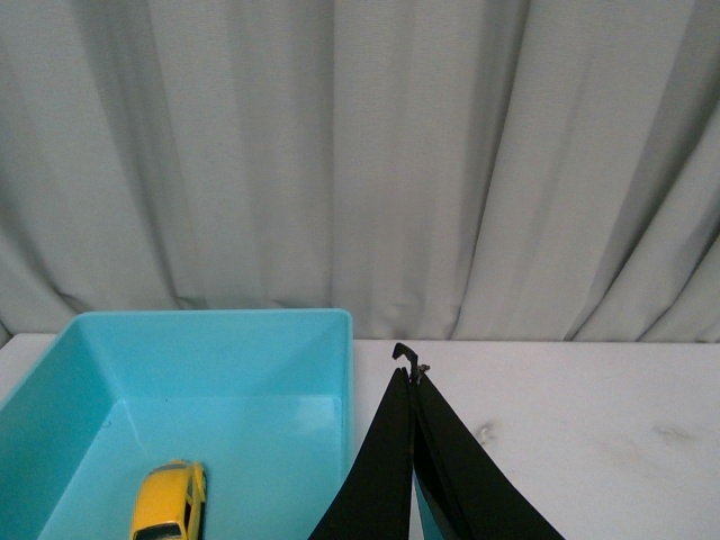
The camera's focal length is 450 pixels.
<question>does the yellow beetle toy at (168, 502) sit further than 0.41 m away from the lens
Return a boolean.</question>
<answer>false</answer>
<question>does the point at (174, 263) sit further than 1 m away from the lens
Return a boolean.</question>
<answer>false</answer>
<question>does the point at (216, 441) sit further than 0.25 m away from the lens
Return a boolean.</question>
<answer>true</answer>
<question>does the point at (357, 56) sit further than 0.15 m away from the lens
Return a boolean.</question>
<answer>true</answer>
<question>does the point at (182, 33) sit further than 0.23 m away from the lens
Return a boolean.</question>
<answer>true</answer>
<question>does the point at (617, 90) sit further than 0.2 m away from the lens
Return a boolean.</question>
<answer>true</answer>
